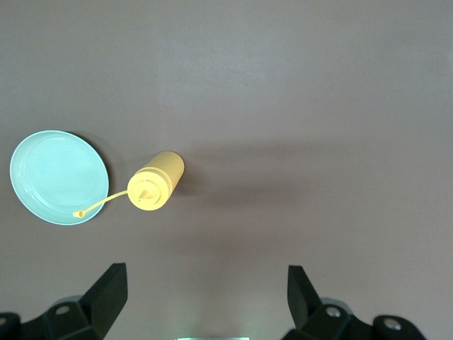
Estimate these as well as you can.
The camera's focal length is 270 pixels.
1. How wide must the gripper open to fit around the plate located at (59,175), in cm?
19.9 centimeters
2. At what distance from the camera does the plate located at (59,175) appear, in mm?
567 millimeters
